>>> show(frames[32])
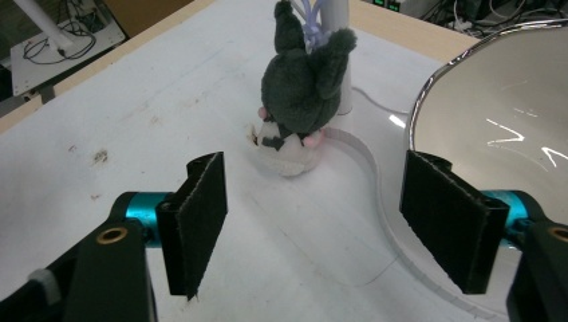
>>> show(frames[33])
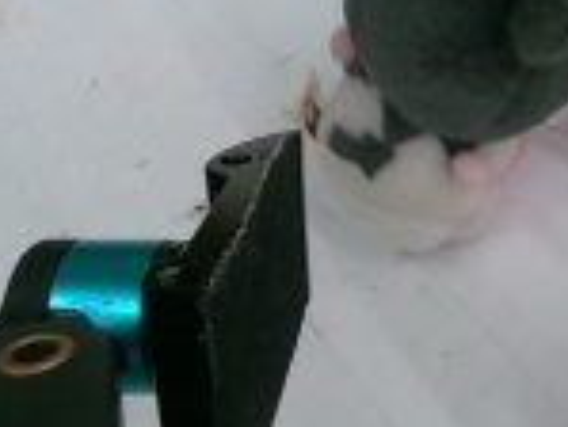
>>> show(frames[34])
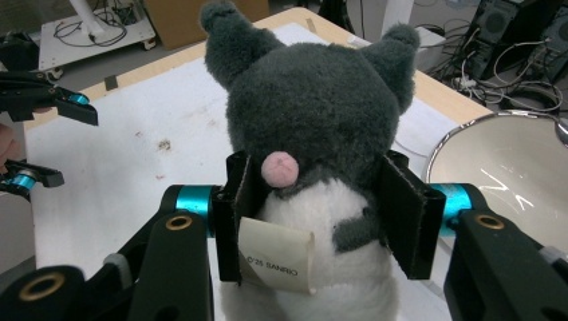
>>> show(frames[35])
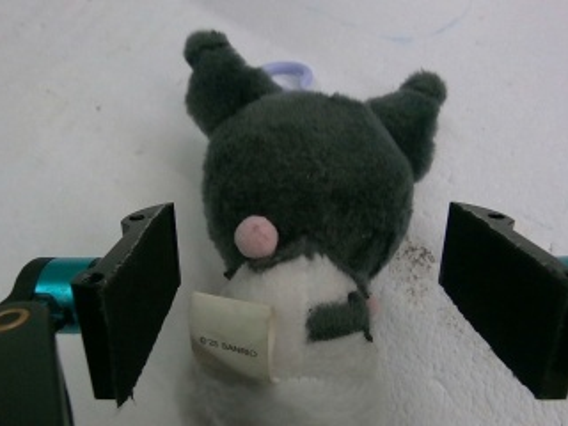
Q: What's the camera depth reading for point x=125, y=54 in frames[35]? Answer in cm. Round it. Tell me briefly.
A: Roughly 18 cm from the viewpoint.
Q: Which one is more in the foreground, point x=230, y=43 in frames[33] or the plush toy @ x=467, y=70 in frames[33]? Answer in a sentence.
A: The nearer one is the plush toy @ x=467, y=70 in frames[33].
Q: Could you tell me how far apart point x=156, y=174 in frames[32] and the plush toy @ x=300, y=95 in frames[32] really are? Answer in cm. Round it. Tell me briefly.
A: Straight line: 18 cm.
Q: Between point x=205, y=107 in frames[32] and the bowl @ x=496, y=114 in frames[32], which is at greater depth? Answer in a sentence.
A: Point x=205, y=107 in frames[32], it's more distant.
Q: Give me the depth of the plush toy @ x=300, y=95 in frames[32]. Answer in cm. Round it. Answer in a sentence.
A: It's 20 cm away.
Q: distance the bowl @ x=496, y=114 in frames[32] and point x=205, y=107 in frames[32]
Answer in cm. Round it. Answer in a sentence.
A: That's roughly 28 cm.
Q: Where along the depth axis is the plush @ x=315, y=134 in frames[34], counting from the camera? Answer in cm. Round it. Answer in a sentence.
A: That's 7 cm.
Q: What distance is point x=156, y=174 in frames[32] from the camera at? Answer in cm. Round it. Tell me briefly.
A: Looks like 30 cm.
